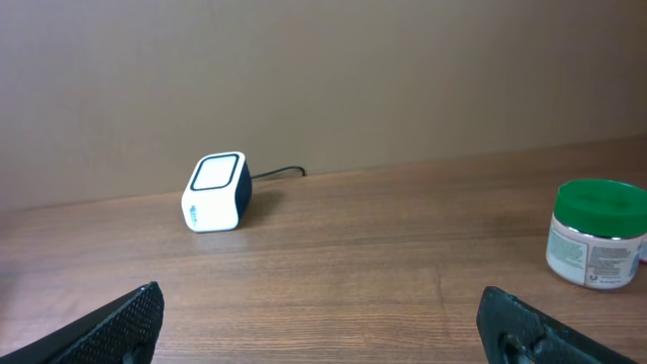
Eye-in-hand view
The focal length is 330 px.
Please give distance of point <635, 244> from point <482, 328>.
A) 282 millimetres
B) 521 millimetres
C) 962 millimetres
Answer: A)
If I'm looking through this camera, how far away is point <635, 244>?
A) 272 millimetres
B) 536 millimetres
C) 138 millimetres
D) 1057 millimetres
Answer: A)
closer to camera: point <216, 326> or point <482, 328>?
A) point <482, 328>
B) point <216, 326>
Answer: A)
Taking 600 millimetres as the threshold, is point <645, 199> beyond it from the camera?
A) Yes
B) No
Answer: B)
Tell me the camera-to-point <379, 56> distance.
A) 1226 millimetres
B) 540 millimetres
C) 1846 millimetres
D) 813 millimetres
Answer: B)
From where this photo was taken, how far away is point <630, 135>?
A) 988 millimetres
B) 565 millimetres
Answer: B)
